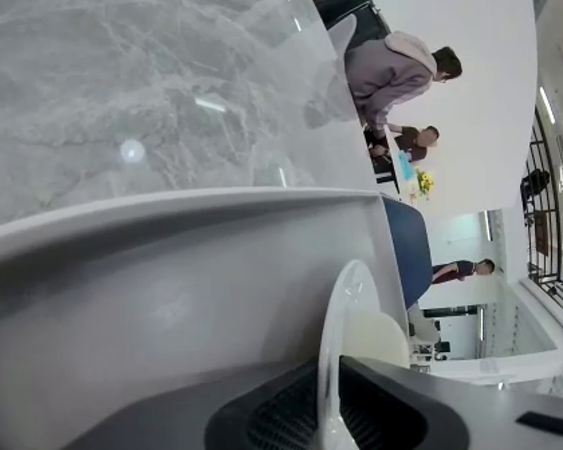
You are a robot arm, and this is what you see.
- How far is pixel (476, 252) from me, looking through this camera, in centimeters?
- Estimated at 323cm.
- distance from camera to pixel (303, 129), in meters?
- Estimated at 0.20m.
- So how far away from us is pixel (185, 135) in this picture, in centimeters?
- Close to 10cm.
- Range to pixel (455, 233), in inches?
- Close to 139in.
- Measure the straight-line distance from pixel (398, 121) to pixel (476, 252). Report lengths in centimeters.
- Approximately 359cm.
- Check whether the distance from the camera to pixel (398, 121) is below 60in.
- No
